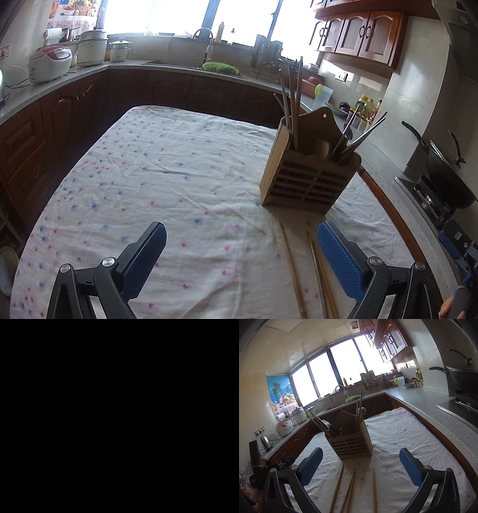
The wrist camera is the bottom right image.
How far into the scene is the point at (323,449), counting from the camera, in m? 0.500 meters.
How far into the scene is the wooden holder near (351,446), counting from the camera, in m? 0.326 meters.
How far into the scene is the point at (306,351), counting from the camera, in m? 1.382 meters.
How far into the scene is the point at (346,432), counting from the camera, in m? 0.333 meters.
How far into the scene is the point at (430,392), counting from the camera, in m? 0.580 meters.
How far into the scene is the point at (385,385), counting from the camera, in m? 1.596 meters.
